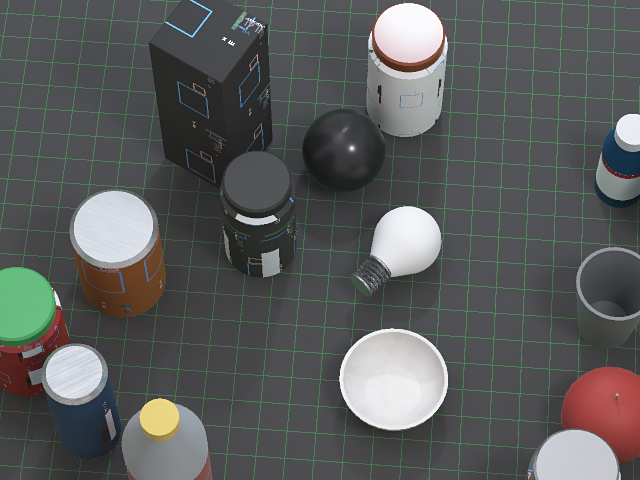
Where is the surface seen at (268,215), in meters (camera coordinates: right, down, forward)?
(-0.043, -0.020, 1.826)

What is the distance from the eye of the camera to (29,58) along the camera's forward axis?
2.03m

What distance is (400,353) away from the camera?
1.89 m

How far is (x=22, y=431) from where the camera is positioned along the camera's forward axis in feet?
6.15

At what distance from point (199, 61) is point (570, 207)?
38.1 centimetres

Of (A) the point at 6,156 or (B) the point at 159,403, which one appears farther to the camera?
(A) the point at 6,156

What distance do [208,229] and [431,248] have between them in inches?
8.03

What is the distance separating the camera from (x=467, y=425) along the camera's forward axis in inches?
73.80

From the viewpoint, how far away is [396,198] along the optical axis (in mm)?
1967

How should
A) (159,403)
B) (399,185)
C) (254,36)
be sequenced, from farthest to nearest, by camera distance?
(399,185)
(254,36)
(159,403)

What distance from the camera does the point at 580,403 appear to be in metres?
1.81

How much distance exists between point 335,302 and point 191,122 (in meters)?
0.20

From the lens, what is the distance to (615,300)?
6.281ft

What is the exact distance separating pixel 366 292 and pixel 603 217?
230 millimetres

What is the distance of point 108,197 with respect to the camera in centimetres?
184.5

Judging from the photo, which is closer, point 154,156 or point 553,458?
point 553,458

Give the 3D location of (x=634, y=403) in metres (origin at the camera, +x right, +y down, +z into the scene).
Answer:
(0.257, 0.134, 1.804)
